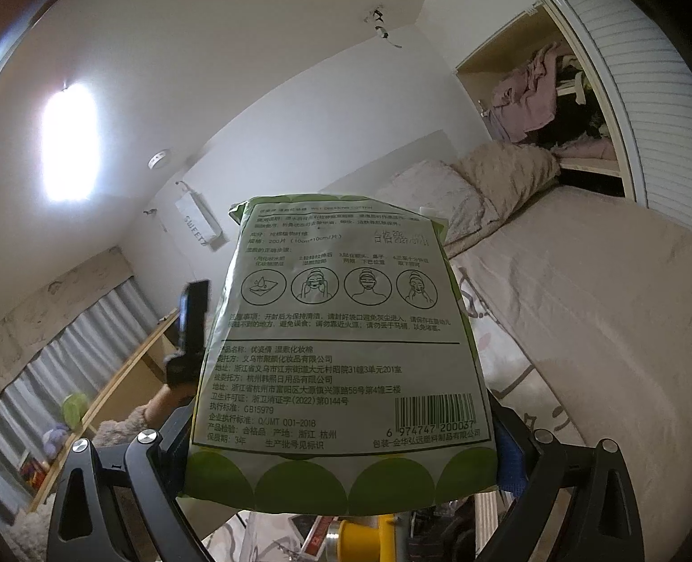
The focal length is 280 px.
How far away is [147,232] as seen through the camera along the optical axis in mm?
1356

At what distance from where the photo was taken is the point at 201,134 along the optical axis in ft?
3.450

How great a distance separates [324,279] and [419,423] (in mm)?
65

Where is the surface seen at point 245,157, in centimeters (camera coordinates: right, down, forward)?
(-49.1, -61.9, 120.6)

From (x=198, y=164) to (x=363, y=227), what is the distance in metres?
1.452

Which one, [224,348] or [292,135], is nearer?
[224,348]

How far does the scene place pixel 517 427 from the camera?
0.071 meters

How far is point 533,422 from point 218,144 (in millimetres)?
1554

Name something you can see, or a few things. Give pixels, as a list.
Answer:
- clear container (271, 542)

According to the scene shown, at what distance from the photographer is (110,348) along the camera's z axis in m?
1.103

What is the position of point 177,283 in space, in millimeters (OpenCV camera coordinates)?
(-1046, 2, 1492)

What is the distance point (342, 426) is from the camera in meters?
0.075

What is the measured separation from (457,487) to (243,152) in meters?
1.437

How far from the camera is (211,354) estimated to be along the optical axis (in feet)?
0.289

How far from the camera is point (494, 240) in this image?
779 millimetres

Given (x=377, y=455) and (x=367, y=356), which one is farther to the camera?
(x=367, y=356)

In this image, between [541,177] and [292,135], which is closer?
[541,177]

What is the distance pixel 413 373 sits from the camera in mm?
88
